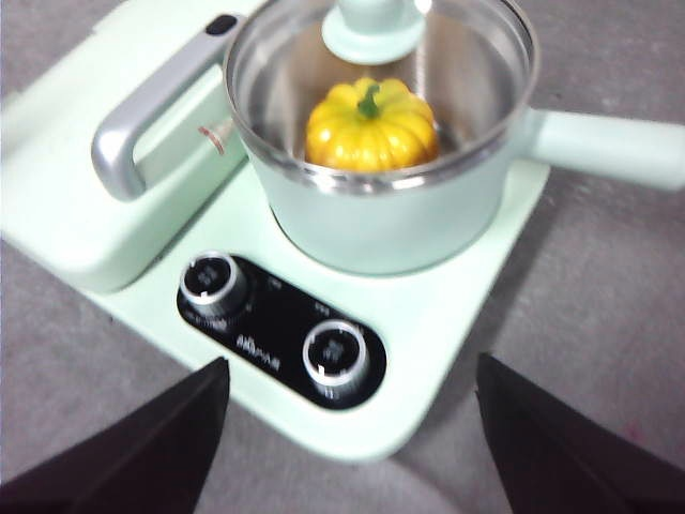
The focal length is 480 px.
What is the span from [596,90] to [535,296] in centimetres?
20.8

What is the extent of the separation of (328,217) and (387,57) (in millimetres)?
79

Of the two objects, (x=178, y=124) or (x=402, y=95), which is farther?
(x=178, y=124)

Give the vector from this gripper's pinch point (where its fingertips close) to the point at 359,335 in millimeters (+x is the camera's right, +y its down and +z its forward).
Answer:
(3, 12, 124)

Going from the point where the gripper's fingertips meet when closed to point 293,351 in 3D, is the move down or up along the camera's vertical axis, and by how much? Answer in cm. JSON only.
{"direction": "down", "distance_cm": 2.3}

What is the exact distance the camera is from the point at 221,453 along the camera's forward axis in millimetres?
296

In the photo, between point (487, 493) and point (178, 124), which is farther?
point (178, 124)

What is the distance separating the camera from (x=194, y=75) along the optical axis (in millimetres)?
285

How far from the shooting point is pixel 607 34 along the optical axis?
448mm

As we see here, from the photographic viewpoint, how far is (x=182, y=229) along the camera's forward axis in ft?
1.02

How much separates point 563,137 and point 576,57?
0.24 m

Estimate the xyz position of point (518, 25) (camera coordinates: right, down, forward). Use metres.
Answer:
(0.084, -0.116, 0.244)

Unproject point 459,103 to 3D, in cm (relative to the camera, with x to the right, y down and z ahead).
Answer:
(6.4, -9.0, 28.6)

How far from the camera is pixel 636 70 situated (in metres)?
0.42

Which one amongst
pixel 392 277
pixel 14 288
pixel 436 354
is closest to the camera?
pixel 436 354

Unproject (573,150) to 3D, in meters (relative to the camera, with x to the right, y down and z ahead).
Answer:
(0.113, -0.053, 0.246)

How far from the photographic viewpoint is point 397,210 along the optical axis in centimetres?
22.5

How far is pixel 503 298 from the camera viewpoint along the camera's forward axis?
329 millimetres

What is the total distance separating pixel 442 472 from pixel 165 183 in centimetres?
23.6

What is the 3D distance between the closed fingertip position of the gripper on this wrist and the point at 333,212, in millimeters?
121

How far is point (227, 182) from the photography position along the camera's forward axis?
1.076 feet

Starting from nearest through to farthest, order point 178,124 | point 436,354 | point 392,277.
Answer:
point 436,354 < point 392,277 < point 178,124

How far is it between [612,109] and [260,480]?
1.274 feet

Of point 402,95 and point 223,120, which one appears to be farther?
point 223,120

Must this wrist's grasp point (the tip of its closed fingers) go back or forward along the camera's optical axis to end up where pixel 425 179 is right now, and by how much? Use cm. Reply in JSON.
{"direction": "forward", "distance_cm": 8.7}

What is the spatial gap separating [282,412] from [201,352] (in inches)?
2.30

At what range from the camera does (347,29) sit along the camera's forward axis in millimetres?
224
